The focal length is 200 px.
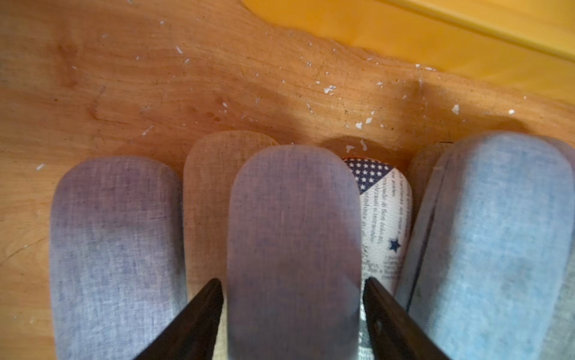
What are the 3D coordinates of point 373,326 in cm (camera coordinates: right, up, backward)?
(3.5, -5.8, -8.3)

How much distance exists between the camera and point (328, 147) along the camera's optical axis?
145 millimetres

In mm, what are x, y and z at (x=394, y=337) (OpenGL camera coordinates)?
(34, -49, -65)

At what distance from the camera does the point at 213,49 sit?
0.131 metres

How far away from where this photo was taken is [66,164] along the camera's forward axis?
12.6cm

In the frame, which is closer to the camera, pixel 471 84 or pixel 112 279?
pixel 112 279

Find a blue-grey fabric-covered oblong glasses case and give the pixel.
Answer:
(292, 218)

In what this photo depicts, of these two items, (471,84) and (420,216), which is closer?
(420,216)

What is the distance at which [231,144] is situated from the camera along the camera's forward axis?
108mm

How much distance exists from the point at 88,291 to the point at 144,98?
10.4 centimetres

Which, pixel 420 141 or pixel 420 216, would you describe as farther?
pixel 420 141

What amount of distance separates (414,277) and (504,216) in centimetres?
4.8

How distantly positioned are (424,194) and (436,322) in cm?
6.0

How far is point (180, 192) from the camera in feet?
0.372

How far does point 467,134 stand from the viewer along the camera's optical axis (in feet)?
0.518

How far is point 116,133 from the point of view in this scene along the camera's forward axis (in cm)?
12.8

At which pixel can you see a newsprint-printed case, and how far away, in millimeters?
(385, 218), 118 millimeters

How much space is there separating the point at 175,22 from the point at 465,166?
0.181 metres

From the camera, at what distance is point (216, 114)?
13.4cm
